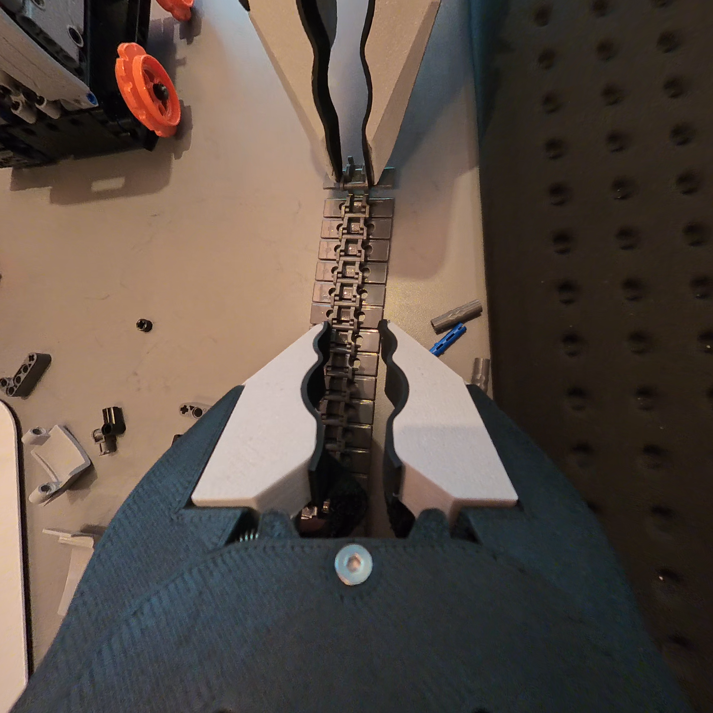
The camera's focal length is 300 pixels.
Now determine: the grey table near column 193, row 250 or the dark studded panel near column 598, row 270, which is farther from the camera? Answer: the grey table
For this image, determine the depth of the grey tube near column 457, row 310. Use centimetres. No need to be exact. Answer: ~14 cm
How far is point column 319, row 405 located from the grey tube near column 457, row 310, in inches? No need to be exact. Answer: ~3 in
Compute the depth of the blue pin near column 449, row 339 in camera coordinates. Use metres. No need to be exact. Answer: ~0.15 m
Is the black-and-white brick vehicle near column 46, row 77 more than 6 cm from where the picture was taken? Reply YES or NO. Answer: YES
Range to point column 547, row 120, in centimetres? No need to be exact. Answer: ~13 cm
